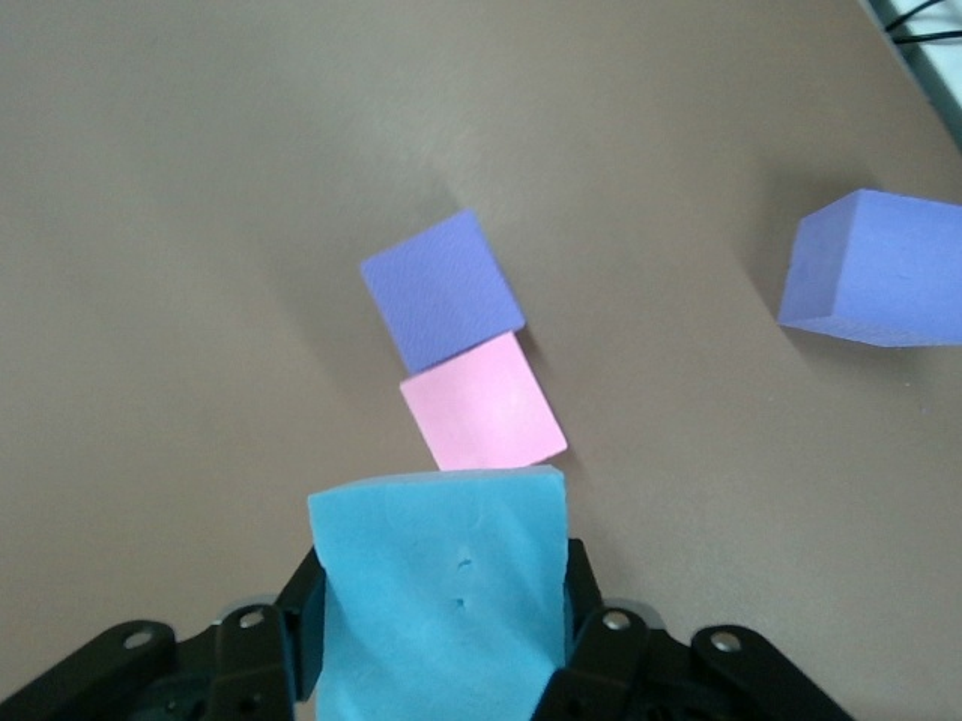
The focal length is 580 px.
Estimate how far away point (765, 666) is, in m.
0.10
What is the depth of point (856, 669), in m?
0.32
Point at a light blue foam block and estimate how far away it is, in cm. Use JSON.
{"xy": [445, 564], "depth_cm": 13.4}
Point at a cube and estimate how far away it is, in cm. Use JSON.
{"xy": [483, 413], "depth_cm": 27.5}
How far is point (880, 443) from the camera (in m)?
0.32
